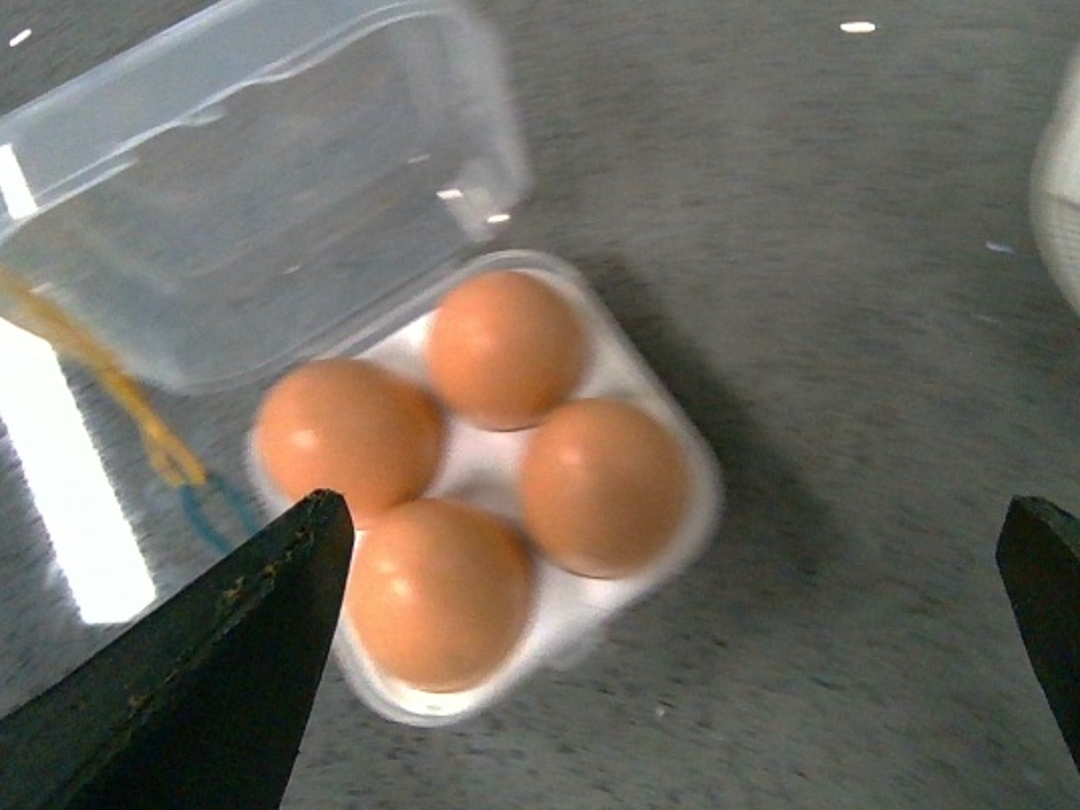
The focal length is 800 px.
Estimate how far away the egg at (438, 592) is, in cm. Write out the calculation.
Physical size ≈ 4.2 cm
Edges: (409, 682), (468, 505)
Apparent size = √((468 − 409)² + (682 − 505)²) = 187 px
Depth = focal length × physical size / apparent size = 800 × 4.2 / 187 = 18.0 cm
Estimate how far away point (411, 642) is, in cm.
17.7
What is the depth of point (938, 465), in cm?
23.2
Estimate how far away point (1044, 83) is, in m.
0.28
